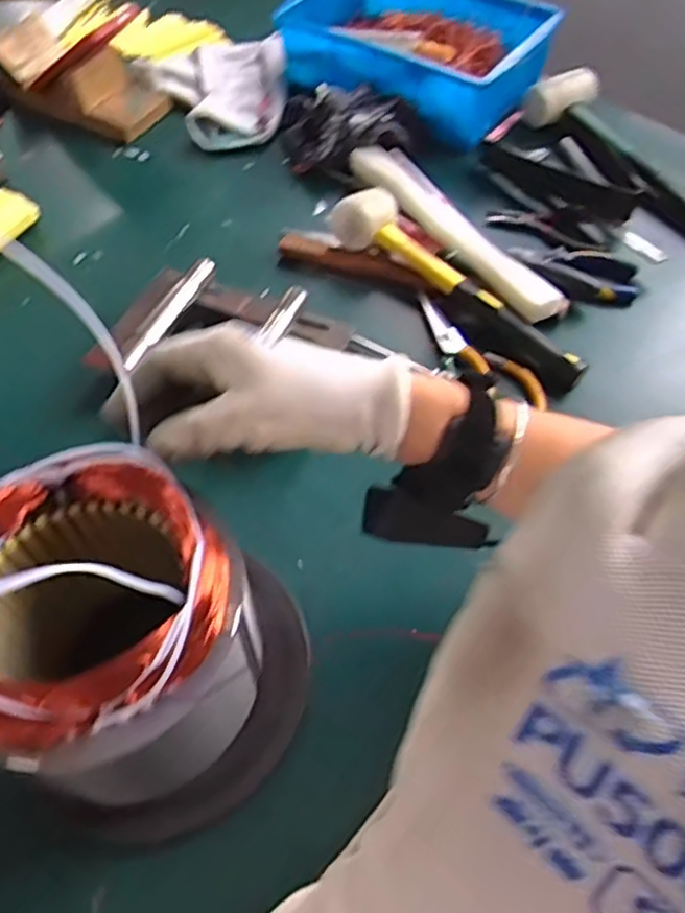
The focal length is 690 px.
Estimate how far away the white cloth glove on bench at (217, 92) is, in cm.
86.0
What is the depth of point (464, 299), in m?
0.607
